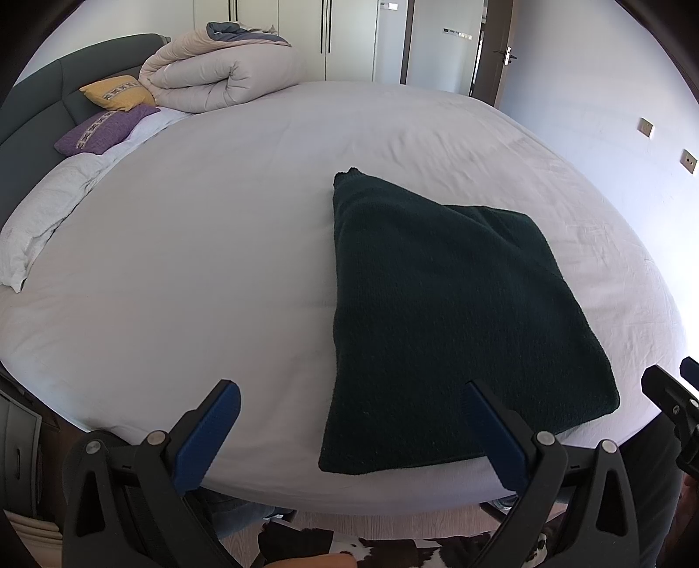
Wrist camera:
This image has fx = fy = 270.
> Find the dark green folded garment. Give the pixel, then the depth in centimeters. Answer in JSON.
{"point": [446, 315], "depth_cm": 24}
